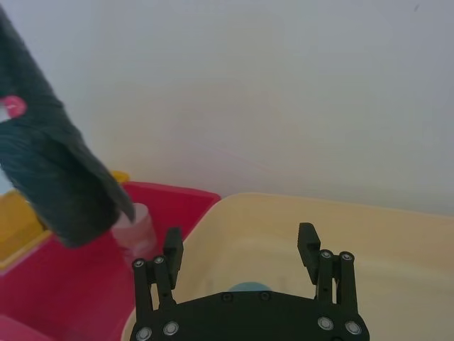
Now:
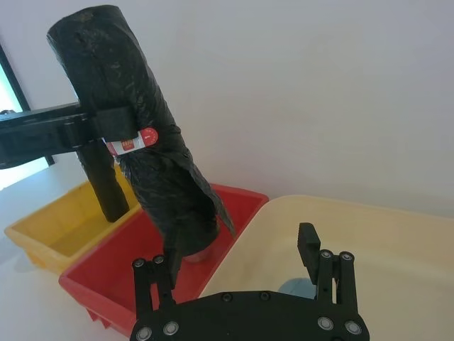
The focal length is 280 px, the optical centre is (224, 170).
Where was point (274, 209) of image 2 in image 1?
[227, 208]
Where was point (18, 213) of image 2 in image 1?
out of view
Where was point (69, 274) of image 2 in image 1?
out of view
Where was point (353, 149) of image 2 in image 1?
[308, 140]
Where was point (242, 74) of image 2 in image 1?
[188, 61]
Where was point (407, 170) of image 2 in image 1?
[362, 160]
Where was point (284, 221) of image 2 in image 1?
[238, 220]
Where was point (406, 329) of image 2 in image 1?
hidden
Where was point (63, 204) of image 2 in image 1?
out of view
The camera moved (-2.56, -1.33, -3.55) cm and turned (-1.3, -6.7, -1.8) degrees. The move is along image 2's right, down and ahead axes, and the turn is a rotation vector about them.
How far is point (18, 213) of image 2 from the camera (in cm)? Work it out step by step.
In image 1: out of view, so can't triangulate
Depth ≈ 59.9 cm
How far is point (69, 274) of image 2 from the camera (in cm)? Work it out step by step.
In image 1: out of view, so can't triangulate
Depth ≈ 32.9 cm
